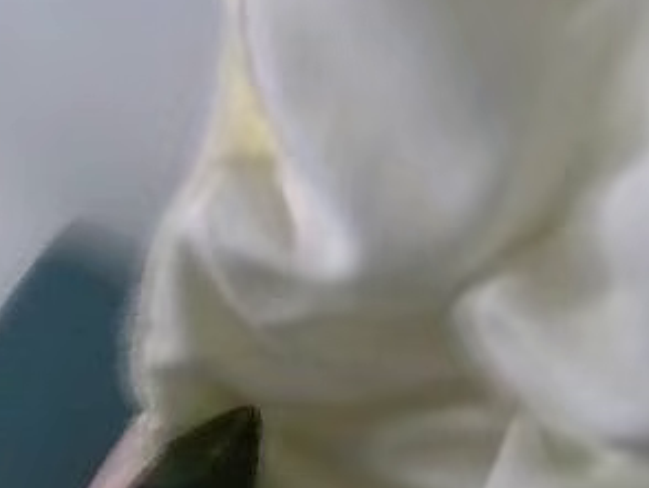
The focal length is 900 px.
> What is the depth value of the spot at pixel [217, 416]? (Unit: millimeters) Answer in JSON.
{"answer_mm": 95}
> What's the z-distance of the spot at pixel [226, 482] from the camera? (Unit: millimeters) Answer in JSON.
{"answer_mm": 91}
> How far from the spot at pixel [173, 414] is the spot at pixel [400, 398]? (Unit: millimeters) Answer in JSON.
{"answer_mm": 24}
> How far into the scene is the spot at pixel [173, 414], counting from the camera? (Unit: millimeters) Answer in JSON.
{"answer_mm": 95}
